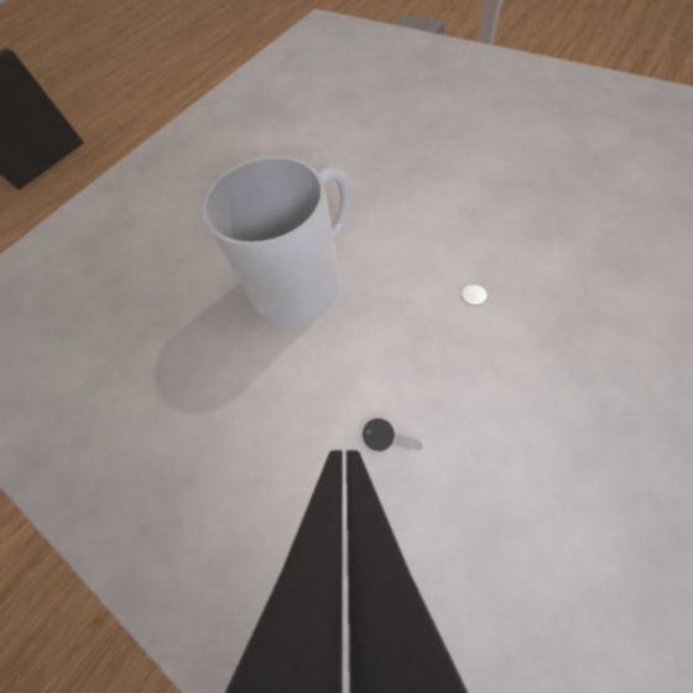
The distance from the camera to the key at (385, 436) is 26 centimeters.
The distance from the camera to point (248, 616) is 22 centimeters.
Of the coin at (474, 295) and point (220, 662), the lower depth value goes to point (220, 662).
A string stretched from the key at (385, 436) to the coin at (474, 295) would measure 15 centimeters.
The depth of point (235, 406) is 29 centimeters.
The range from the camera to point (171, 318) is 33 centimeters.
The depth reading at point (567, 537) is 23 centimeters.
